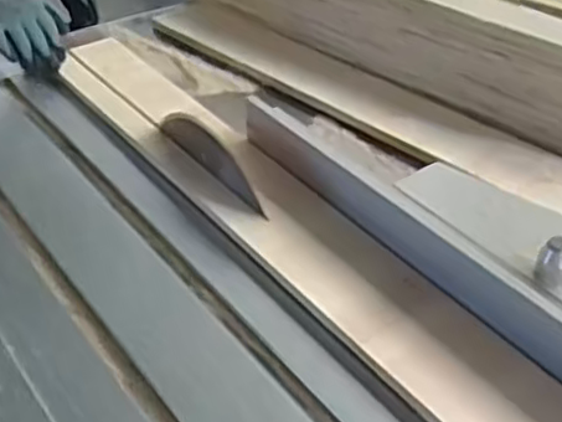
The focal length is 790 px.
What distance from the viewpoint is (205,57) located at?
1.156m

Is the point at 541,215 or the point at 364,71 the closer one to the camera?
the point at 541,215

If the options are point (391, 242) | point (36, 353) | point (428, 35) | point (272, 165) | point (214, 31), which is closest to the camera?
point (36, 353)

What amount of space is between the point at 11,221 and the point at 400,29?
54.6 centimetres

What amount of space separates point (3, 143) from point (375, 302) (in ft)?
1.728

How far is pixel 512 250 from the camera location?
0.750m

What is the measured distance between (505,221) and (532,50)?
25.8 centimetres

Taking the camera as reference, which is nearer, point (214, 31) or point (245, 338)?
point (245, 338)

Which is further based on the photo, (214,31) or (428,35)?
(214,31)

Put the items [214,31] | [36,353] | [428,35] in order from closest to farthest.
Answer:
[36,353]
[428,35]
[214,31]

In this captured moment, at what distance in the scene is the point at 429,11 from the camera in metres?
1.004

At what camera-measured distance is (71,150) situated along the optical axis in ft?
3.187

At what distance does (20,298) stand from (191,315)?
0.552 ft

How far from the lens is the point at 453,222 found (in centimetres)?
79.5

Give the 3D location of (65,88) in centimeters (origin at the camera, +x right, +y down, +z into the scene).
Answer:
(-29.3, -16.7, 107.8)

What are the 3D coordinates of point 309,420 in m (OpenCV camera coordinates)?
(0.025, 0.177, 0.680)

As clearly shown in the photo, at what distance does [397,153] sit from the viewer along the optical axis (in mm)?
965

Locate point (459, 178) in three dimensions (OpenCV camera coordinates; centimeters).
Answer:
(19.3, -3.5, 84.2)

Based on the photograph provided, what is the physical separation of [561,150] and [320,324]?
41.4cm

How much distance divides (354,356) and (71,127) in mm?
506

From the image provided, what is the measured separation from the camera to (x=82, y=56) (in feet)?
3.670

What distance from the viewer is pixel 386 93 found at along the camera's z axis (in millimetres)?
1079

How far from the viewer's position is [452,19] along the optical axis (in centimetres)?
98.5
